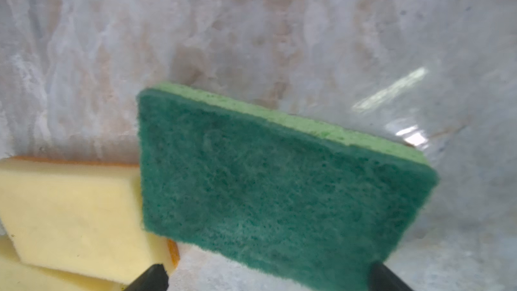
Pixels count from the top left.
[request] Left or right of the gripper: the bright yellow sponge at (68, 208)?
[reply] left
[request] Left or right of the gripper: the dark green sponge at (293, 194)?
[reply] right
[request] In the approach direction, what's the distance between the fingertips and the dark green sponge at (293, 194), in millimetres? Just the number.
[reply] 8
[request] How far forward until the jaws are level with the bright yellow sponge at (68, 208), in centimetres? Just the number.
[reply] 3.8
